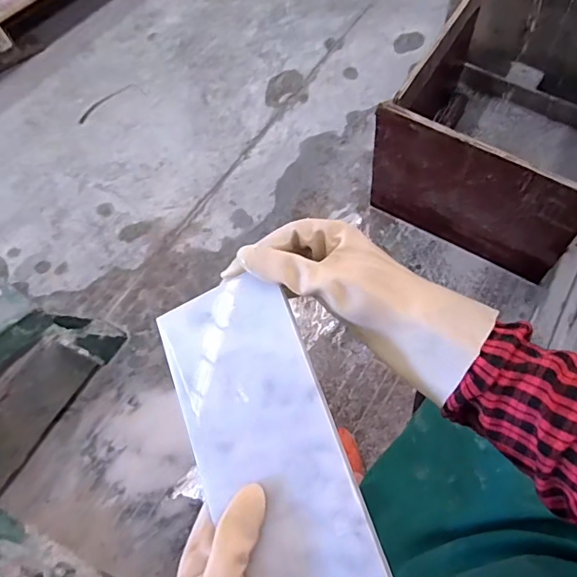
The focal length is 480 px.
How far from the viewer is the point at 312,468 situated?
1.024ft

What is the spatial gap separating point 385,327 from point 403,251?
1132 millimetres

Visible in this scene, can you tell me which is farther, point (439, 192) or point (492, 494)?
point (439, 192)

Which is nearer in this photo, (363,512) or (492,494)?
(363,512)

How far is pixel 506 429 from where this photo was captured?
0.300 meters

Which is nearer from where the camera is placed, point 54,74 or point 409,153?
point 409,153

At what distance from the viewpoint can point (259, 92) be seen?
5.792ft

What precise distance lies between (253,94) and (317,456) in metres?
1.661

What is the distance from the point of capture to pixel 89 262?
1503 millimetres

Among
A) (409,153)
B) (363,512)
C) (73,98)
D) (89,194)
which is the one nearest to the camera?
(363,512)

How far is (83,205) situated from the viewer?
1590mm

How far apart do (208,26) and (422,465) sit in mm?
1922

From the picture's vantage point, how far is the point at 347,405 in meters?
1.176

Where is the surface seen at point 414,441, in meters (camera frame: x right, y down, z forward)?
(0.170, 0.204, 0.613)

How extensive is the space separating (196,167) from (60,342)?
74.1cm

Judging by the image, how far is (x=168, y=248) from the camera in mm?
1521

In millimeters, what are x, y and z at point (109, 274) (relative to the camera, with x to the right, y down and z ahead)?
(-503, -40, 1484)

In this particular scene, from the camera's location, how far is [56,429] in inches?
51.03

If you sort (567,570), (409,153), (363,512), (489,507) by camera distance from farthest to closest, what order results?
(409,153) > (489,507) > (567,570) > (363,512)

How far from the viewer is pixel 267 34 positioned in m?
1.907

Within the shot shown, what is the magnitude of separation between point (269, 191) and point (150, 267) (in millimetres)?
431

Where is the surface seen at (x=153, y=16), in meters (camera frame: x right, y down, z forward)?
(-0.514, -1.084, 2.029)

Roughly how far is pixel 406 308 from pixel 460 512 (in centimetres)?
30.8
